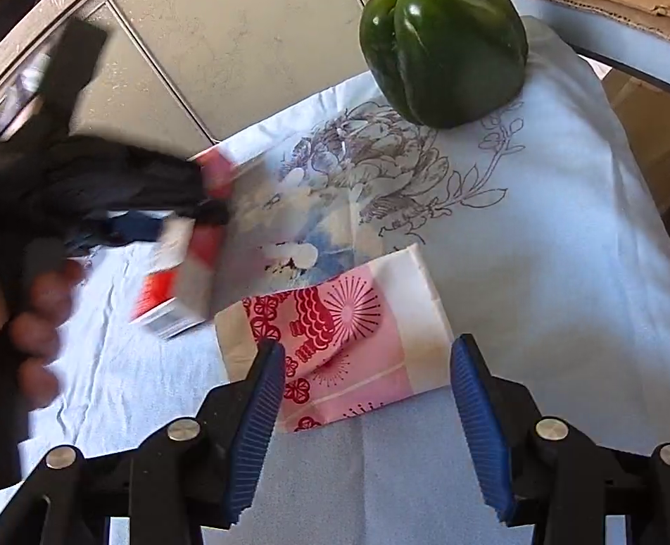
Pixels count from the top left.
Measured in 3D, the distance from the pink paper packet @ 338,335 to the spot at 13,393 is 13.3 centimetres.
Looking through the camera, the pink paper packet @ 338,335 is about 15.1 centimetres away.
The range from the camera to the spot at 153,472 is 6.9 centimetres.
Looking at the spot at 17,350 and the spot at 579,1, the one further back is the spot at 579,1.
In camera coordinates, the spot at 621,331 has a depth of 11.9 centimetres.
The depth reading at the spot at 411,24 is 18.3 centimetres.
